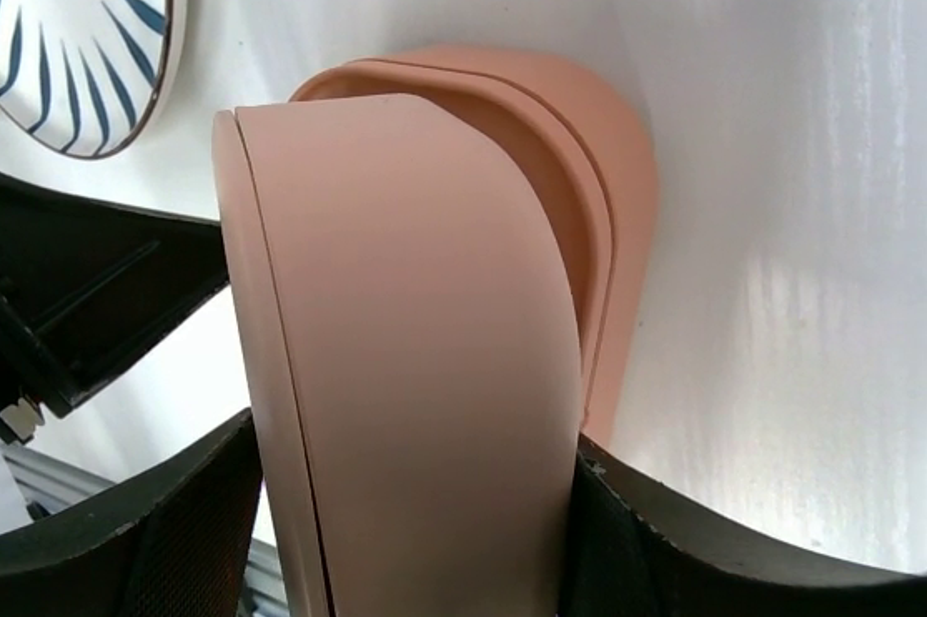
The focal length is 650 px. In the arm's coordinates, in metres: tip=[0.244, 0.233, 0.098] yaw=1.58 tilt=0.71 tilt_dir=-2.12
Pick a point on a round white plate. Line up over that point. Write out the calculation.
Round white plate: pixel (62, 12)
Spot straight below the gripper: (553, 283)
Error right in the picture ≈ -0.237 m
Error up in the picture ≈ 0.068 m
Picture right, in the arm's axes = (cos(yaw), sin(yaw)) = (cos(1.58), sin(1.58)) = (-0.009, 1.000)
Picture up, in the arm's axes = (-sin(yaw), cos(yaw)) = (-1.000, -0.009)
Move = error right · picture right + error up · picture up = -0.237 · (-0.009, 1.000) + 0.068 · (-1.000, -0.009) = (-0.066, -0.238) m
New position = tip + move = (0.244, 0.233) + (-0.066, -0.238) = (0.178, -0.005) m
Distance to move = √((-0.066)² + (-0.238)²) = 0.247 m
Lined up before moving (within 0.02 m)? 0.247 ≥ 0.02, so no
